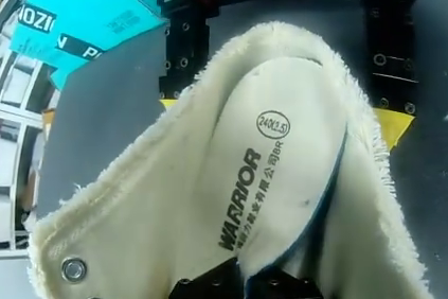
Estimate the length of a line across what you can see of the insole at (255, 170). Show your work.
True span ≈ 5.5 cm
Edges: (206, 153), (324, 195)
Apparent span = √((324 - 206)² + (195 - 153)²) = 125 px
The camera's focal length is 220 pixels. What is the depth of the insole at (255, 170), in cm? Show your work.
Distance = focal length × true span / apparent span = 220 × 5.5 / 125 = 9.7 cm
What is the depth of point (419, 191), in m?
0.090
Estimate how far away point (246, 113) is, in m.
0.097
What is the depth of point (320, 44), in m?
0.087
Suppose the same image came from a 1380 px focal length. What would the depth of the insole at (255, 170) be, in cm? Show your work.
Distance = focal length × true span / apparent span = 1380 × 5.5 / 125 = 60.7 cm
